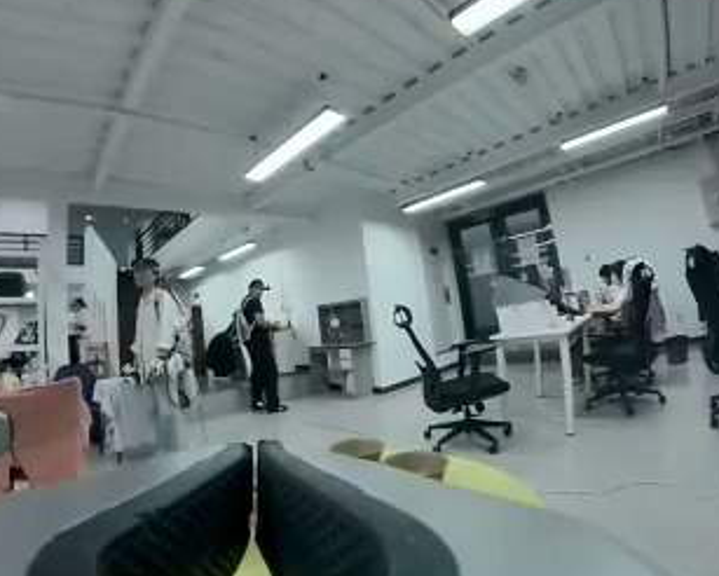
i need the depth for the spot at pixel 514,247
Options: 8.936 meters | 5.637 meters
5.637 meters
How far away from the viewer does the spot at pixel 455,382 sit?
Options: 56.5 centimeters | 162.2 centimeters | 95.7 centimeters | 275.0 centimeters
275.0 centimeters
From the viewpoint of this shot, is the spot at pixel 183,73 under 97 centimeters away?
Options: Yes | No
No
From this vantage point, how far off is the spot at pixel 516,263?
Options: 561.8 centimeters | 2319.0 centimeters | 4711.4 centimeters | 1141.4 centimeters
561.8 centimeters
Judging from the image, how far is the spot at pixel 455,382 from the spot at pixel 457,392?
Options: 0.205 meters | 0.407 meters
0.205 meters
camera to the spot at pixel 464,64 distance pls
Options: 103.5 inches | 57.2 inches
103.5 inches
